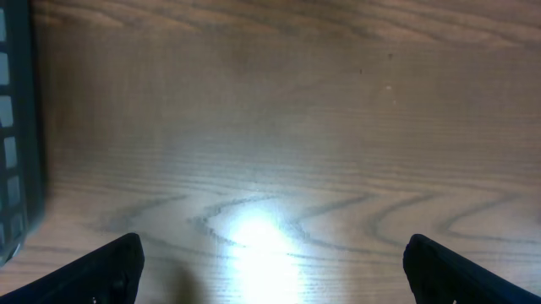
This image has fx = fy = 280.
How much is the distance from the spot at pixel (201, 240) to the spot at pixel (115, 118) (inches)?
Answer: 6.7 inches
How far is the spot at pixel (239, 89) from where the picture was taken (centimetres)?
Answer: Around 30.3 centimetres.
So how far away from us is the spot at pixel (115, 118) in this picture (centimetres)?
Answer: It's 29.9 centimetres away.
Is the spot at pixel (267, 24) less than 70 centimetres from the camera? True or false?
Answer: true
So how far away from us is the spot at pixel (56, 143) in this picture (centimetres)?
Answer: Maybe 29.9 centimetres.
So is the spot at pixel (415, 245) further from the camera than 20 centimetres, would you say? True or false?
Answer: false
